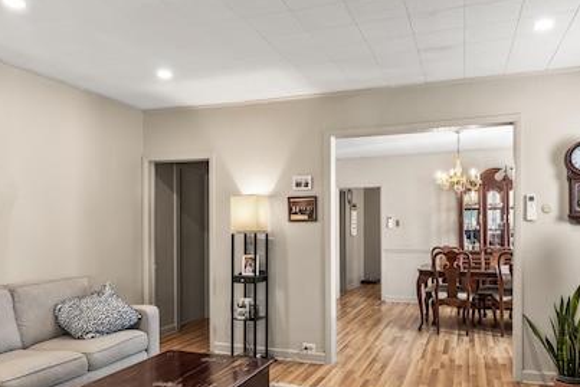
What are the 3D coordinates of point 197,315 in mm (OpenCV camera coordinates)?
(-1279, 1706, 6423)

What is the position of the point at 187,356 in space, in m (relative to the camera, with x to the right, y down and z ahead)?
(-0.65, 1.04, 2.94)

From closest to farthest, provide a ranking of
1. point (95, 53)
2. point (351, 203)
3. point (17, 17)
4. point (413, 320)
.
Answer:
1. point (17, 17)
2. point (95, 53)
3. point (413, 320)
4. point (351, 203)

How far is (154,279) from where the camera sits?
521 cm

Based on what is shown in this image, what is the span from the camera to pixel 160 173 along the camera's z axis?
18.1ft

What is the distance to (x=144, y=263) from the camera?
16.7 feet

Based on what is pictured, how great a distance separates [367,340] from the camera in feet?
17.6

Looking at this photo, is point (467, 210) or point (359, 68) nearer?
point (359, 68)

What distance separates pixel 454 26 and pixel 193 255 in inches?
173

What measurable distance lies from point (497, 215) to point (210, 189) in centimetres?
484

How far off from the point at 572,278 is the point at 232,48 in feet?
10.5

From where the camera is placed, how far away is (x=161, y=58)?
3617mm

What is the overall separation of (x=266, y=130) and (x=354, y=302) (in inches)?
171

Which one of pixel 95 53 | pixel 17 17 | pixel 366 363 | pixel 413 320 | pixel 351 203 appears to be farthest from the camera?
pixel 351 203

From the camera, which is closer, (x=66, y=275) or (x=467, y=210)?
(x=66, y=275)

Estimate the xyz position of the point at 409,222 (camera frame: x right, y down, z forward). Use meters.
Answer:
(2.07, 0.51, 8.10)

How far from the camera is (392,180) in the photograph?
27.1ft

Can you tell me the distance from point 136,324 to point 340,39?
2.76m

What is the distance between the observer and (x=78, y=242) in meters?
4.29

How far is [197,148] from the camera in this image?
16.3ft

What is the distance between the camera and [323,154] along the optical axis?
4.52 m

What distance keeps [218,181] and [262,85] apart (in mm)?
1145

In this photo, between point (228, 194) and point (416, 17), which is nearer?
point (416, 17)
